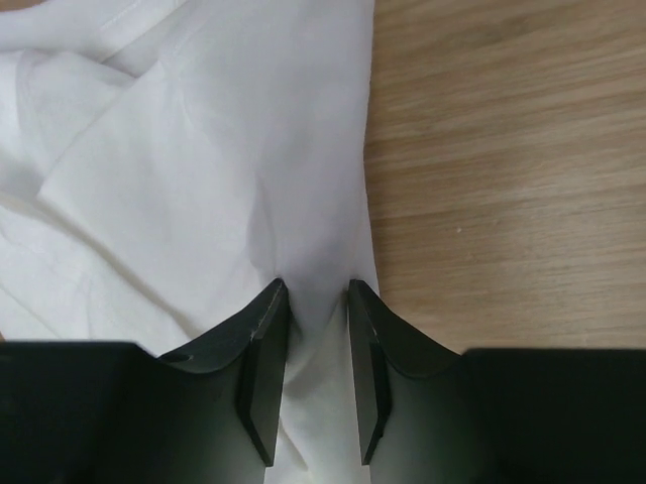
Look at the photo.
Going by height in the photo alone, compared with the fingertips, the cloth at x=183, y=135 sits higher.
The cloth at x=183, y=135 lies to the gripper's left.
